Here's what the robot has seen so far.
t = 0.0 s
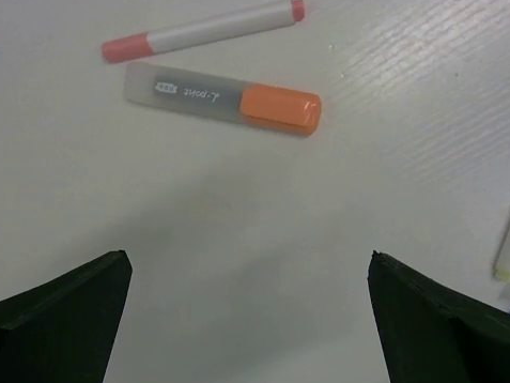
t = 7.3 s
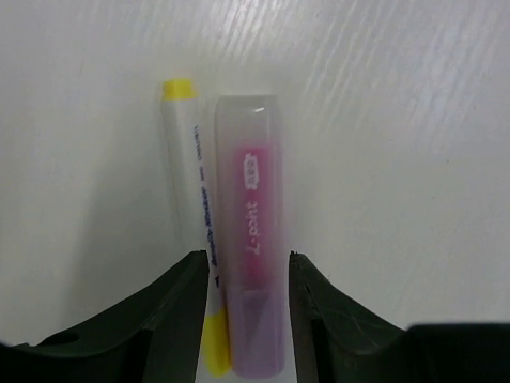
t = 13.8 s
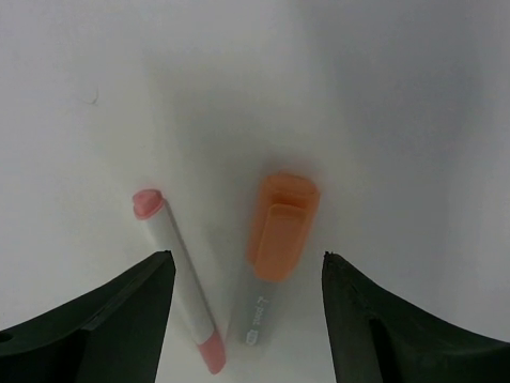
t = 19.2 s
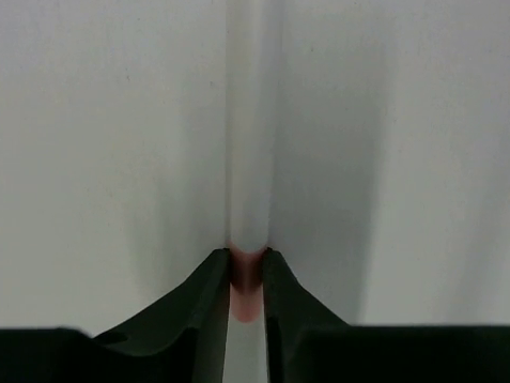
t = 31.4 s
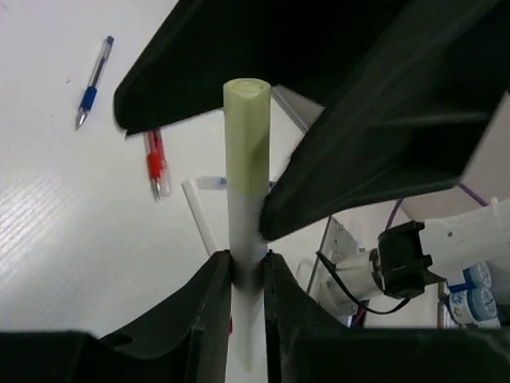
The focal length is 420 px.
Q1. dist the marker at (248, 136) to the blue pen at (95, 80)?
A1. The distance of the marker at (248, 136) from the blue pen at (95, 80) is about 40.6 cm.

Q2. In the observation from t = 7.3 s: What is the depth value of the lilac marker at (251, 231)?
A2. Measured from the camera, the lilac marker at (251, 231) is 15.8 cm away.

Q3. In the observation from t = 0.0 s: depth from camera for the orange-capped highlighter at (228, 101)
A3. The distance between the camera and the orange-capped highlighter at (228, 101) comes out to 25.1 cm.

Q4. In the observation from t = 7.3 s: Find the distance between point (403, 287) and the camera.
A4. Point (403, 287) appears at a camera distance of 18.2 cm.

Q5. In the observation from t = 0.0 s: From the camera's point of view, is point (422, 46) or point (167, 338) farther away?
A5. Depth comparison of point (167, 338) and point (422, 46): the farther is point (167, 338).

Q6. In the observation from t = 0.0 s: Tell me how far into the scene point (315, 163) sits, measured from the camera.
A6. Point (315, 163) lies at roughly 25.7 cm from the camera.

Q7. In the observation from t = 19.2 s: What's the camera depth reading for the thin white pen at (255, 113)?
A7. Measured from the camera, the thin white pen at (255, 113) is 12.8 cm away.

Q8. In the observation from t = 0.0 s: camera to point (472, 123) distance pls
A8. The depth at point (472, 123) is 23.9 cm.

